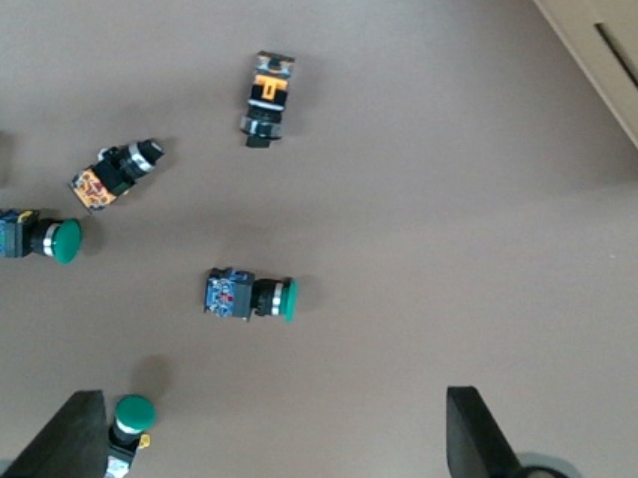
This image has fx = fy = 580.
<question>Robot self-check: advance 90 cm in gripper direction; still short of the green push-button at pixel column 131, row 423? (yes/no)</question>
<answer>No.</answer>
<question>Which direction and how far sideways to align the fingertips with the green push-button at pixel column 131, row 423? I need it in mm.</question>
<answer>left: 156</answer>
